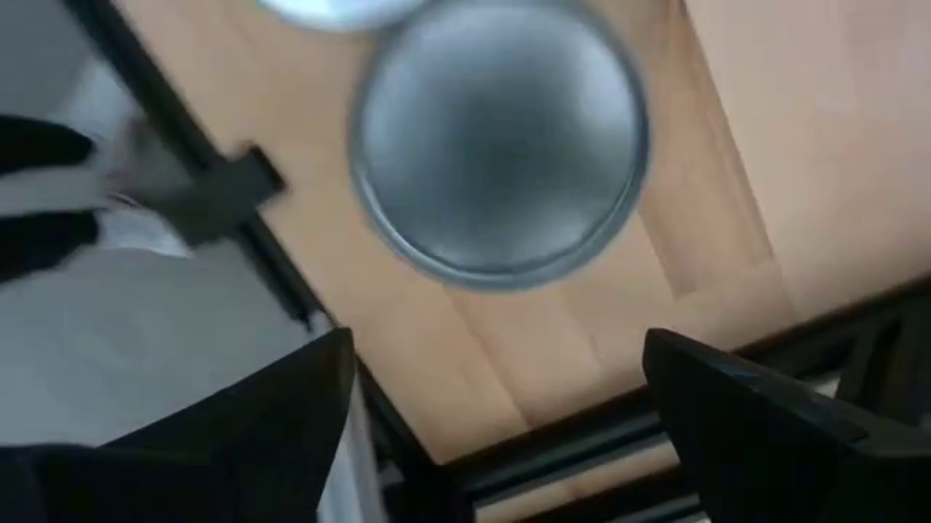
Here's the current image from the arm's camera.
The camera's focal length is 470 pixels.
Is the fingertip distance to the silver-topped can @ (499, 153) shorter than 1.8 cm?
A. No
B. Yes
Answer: A. No
